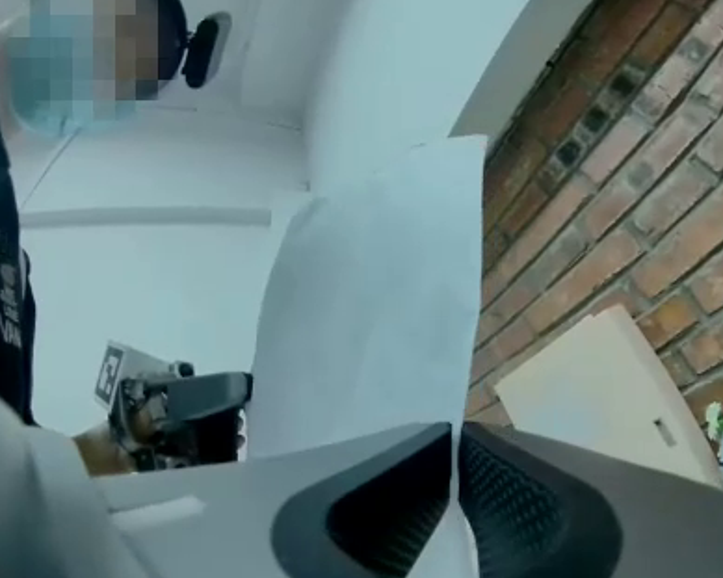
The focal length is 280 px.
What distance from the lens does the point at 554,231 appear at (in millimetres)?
373

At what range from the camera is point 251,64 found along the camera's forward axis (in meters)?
1.280

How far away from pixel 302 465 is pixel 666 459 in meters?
0.365

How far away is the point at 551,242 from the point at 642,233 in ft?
0.496

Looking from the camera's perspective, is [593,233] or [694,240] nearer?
[694,240]

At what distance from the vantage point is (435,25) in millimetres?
409

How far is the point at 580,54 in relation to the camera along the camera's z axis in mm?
278

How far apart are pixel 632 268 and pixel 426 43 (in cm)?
55.2

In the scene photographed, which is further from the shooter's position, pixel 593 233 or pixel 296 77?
pixel 296 77

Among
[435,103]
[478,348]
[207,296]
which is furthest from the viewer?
[207,296]

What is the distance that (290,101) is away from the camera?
152.0cm

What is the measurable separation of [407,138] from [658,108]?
16.99 inches

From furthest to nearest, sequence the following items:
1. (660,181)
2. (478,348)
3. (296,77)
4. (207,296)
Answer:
(296,77)
(207,296)
(478,348)
(660,181)

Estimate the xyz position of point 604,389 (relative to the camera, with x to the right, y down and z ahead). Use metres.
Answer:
(0.271, 0.122, 0.233)

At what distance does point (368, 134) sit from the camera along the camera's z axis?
69.6 centimetres

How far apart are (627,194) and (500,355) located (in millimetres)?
375

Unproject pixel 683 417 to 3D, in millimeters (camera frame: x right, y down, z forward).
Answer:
(327, 147, 156)

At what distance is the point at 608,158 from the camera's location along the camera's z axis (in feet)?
0.894

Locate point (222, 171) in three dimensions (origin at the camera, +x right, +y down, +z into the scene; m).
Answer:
(-0.694, -0.547, 1.331)

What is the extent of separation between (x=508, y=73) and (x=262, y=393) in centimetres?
50.9

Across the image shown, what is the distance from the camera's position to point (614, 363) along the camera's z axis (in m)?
0.223

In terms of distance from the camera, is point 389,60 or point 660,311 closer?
point 660,311

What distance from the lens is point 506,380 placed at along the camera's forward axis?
392 mm
